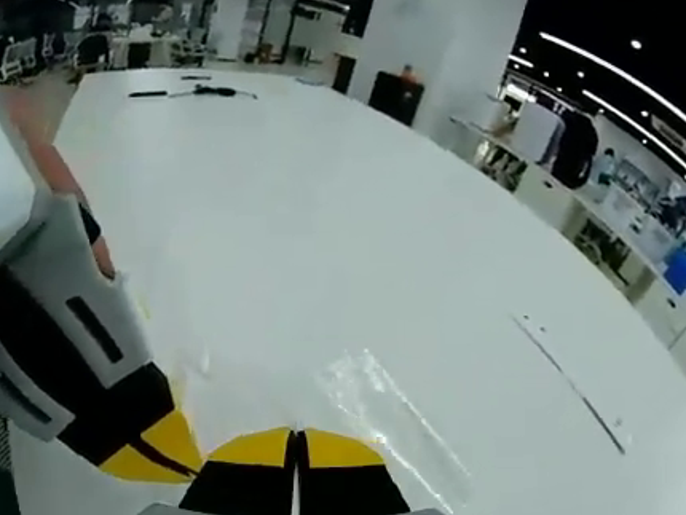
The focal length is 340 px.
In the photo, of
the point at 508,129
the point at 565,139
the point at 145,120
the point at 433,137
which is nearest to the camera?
the point at 145,120

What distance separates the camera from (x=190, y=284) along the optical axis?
0.993ft

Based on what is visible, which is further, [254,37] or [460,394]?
[254,37]

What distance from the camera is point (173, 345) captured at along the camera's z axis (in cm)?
24.4

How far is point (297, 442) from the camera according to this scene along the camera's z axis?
3.99 inches

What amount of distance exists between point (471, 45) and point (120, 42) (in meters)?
4.752

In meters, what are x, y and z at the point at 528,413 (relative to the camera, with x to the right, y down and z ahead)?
(0.210, 0.166, 0.301)

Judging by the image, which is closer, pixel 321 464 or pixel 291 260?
pixel 321 464

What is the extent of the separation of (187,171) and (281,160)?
187 mm

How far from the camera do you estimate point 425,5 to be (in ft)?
6.855

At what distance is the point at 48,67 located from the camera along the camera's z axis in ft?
11.300

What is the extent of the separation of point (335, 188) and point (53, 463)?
539 millimetres

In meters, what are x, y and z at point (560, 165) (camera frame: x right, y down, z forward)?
(1.518, -0.625, 1.909)

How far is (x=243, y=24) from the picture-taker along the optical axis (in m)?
4.980

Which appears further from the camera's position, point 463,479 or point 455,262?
point 455,262

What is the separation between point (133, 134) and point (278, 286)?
0.482 metres

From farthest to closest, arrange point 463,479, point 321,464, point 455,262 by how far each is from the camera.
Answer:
1. point 455,262
2. point 463,479
3. point 321,464

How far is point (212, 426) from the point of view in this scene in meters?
0.205

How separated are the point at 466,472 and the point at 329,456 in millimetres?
226

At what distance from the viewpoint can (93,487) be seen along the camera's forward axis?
0.434 feet

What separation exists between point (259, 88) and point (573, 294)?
118.8 centimetres

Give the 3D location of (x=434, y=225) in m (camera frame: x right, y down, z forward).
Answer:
(0.162, -0.056, 0.578)

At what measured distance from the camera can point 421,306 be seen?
1.272 ft
